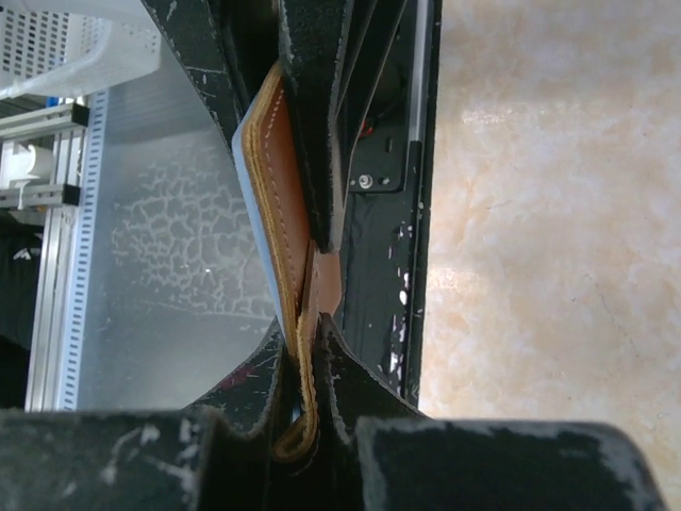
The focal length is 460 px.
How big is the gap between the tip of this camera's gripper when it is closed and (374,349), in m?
0.297

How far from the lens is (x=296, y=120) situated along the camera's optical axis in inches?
3.91

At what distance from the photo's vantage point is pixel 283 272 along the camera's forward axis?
94 mm

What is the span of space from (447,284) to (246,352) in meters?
0.230

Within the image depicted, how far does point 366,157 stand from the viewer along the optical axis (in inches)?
17.64

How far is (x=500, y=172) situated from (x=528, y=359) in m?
0.156

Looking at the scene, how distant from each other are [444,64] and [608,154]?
163 millimetres

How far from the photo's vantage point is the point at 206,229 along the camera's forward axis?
0.535 metres

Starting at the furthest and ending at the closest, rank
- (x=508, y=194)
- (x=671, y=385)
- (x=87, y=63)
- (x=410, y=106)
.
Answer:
(x=87, y=63) → (x=410, y=106) → (x=508, y=194) → (x=671, y=385)

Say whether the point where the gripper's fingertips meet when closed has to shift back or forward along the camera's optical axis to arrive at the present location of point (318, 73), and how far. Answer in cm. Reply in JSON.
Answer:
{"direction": "back", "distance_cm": 5.6}

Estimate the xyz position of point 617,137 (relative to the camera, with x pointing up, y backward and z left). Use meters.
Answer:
(0.090, -0.362, -0.213)

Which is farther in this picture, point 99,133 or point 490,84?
point 99,133

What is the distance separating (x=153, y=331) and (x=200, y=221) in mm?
152

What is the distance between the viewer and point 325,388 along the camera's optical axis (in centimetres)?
8.6

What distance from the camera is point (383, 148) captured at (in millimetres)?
441

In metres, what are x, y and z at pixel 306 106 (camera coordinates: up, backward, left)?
(0.031, -0.097, 0.007)

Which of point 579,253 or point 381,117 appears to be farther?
point 381,117

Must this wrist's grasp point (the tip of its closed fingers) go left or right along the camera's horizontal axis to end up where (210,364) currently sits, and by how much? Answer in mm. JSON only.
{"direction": "left", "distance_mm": 139}

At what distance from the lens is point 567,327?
14.39 inches

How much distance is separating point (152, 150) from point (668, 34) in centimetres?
54.7

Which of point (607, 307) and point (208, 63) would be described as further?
point (607, 307)

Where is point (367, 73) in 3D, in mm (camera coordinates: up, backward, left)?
(51, -130, -8)

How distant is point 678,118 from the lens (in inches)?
13.59

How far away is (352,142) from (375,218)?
12.39 inches

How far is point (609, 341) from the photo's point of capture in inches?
13.86

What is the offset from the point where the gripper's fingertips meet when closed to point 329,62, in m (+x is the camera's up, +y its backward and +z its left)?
(0.060, 0.057, -0.009)

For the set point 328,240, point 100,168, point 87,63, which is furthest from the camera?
point 100,168
